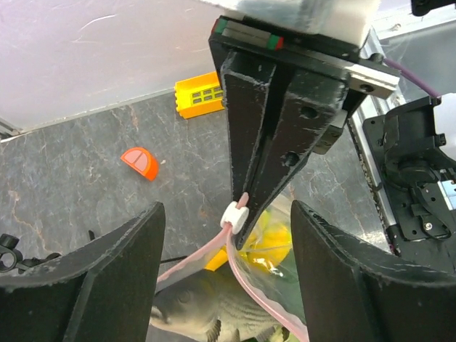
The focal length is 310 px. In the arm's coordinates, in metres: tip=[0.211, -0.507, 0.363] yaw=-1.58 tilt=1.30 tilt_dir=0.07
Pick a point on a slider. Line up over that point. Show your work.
Slider: at (235, 215)
Going straight down, the gripper lands at: (237, 218)
Error right in the picture ≈ -0.001 m
Error up in the picture ≈ 0.002 m
Picture right, in the arm's axes = (cos(yaw), sin(yaw)) = (cos(-1.58), sin(-1.58)) = (-0.009, -1.000)
Picture up, in the arm's axes = (-sin(yaw), cos(yaw)) = (1.000, -0.009)
Move = error right · picture right + error up · picture up = -0.001 · (-0.009, -1.000) + 0.002 · (1.000, -0.009) = (0.002, 0.001) m
Target = tip + move = (0.211, -0.507) + (0.002, 0.001) = (0.213, -0.506) m
Length of the move = √(0.002² + 0.001²) = 0.002 m
Lined up already (within 0.02 m)? 0.002 < 0.02, so yes
